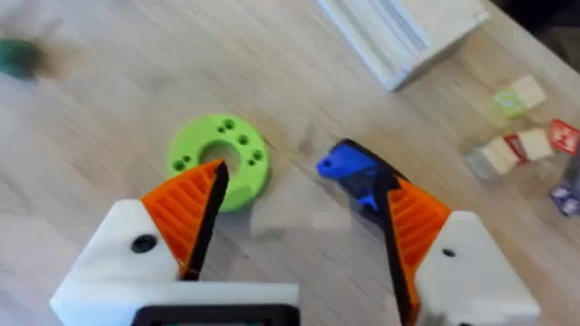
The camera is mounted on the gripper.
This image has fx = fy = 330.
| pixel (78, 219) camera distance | 28.8cm |
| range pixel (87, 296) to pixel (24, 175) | 23.5cm |
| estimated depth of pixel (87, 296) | 12.2cm |
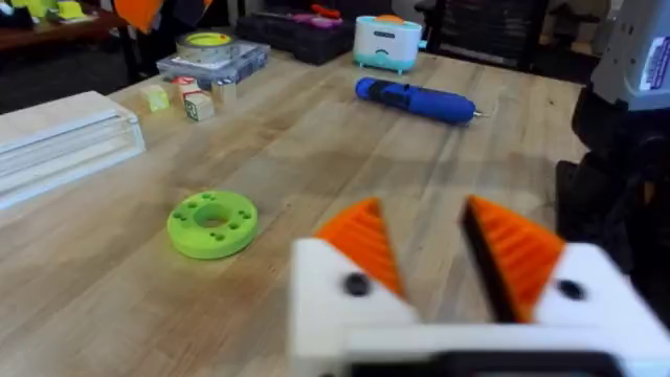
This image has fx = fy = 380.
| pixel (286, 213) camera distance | 43.0cm |
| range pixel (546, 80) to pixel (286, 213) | 71.0cm |
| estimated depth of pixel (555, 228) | 43.7cm |
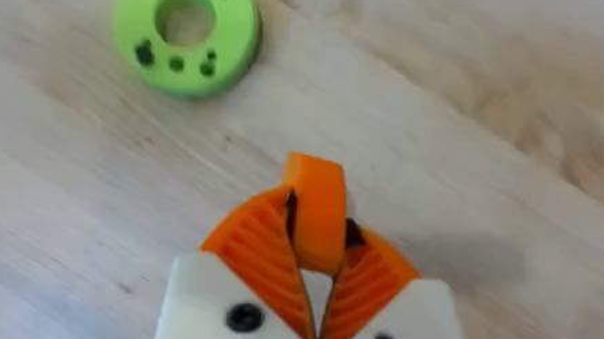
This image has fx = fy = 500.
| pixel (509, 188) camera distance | 32.7cm |
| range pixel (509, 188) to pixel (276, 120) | 15.9cm |
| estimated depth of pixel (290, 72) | 33.2cm |
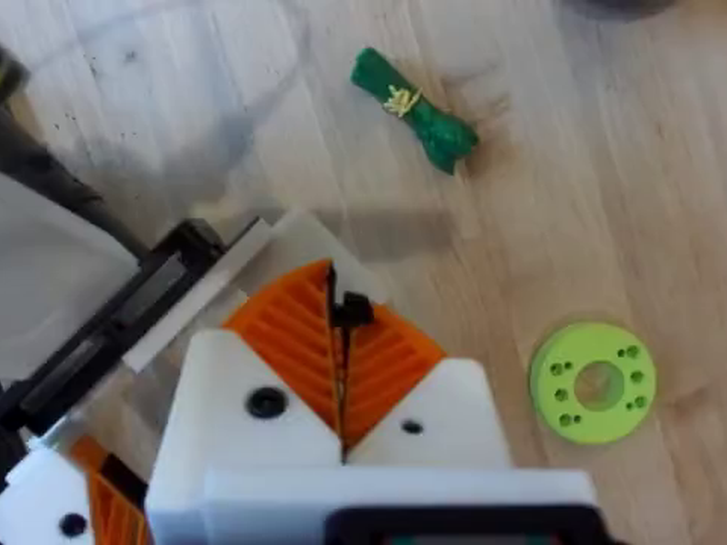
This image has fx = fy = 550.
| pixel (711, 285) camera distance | 43.4cm |
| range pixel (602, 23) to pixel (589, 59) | 2.7cm |
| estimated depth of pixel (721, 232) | 43.1cm |
